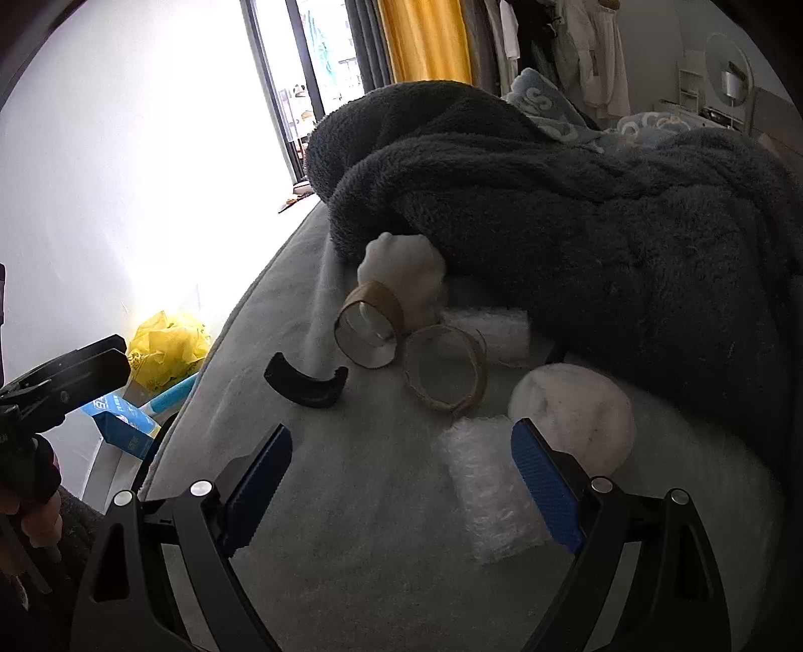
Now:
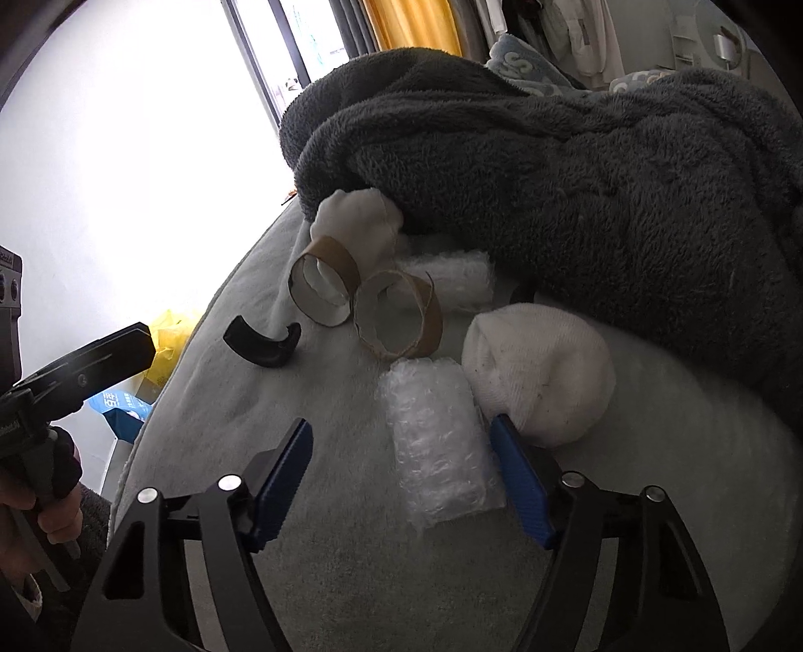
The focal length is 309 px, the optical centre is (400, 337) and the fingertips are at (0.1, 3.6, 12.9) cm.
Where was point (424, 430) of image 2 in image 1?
[491, 484]
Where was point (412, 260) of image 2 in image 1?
[458, 312]
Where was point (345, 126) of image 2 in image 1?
[397, 166]
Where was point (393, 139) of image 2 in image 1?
[446, 188]
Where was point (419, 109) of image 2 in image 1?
[472, 160]
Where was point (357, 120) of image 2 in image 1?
[411, 163]
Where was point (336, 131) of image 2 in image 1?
[387, 169]
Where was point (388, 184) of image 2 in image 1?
[438, 234]
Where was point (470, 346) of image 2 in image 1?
[520, 397]
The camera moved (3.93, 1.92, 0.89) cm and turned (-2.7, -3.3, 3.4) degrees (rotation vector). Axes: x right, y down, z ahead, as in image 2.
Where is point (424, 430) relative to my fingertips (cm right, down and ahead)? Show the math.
Match in image 1: (491, 484)
Lens distortion: too large to triangulate
Estimated depth ≈ 10.8 cm
Right of the camera = (x - centre x) · depth / focal length = (424 - 400) · 10.8 / 309 = 0.8 cm
Down from the camera = (y - centre y) · depth / focal length = (430 - 337) · 10.8 / 309 = 3.3 cm
Offset = (right, down, depth) - fingertips = (0.8, 3.3, 10.8) - (0.1, 3.6, 12.9) = (0.7, -0.3, -2.1) cm
Would the fingertips close on that exact spot? yes
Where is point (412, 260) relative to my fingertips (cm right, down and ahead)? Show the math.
Match in image 1: (458, 312)
Lens distortion: small
With the camera's turn undone = (458, 312) rotated by (2.7, 3.3, -3.4) degrees = (475, 293)
Parallax in x = 475 - 412 = 63 px
Pixels from centre = 475 - 400 = 75 px
Depth = (focal length · move right - pixels from centre · move ahead) / parallax = (309 · 3.93 - 75 · 0.89) / 63 = (1214.37 - 66.75) / 63 = 1147.62 / 63 = 18.2 cm
Right of the camera ≈ 0.7 cm
Down from the camera ≈ -4.7 cm
Offset = (right, down, depth) - fingertips = (0.7, -4.7, 18.2) - (0.1, 3.6, 12.9) = (0.6, -8.3, 5.3) cm
Would the fingertips close on that exact spot? no
